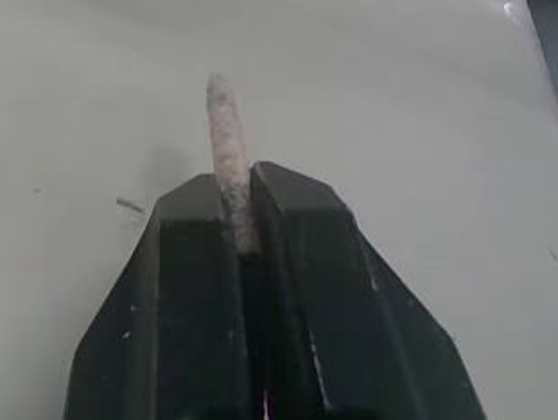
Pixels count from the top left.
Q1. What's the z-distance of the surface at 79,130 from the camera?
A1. It's roughly 13.2 cm from the lens.

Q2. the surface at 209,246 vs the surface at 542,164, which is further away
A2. I'd go with the surface at 542,164.

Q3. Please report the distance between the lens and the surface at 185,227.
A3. Maybe 7.3 cm.

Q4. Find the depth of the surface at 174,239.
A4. Somewhere near 7.1 cm.

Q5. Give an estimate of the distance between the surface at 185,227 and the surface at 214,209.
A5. It's about 0.6 cm.

